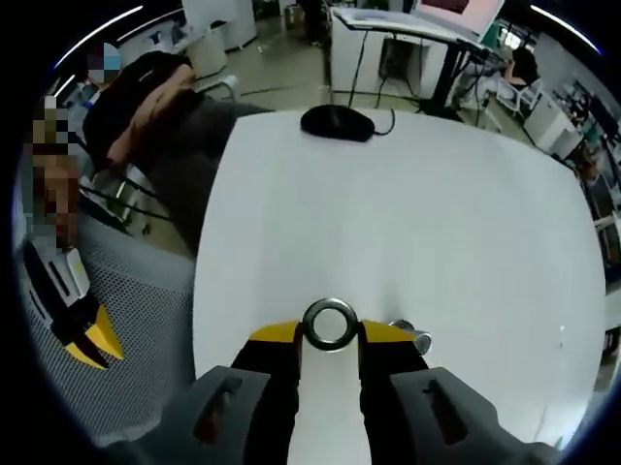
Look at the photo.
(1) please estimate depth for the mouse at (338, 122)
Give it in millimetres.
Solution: Depth: 264 mm.
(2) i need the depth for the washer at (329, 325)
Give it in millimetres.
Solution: Roughly 187 mm.
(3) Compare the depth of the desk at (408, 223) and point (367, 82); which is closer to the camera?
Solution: Pretty sure it's the desk at (408, 223).
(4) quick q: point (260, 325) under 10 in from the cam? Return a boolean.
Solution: True
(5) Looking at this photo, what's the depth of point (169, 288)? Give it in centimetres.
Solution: Roughly 18.4 cm.
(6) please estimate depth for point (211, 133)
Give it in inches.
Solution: 23.0 in or so.
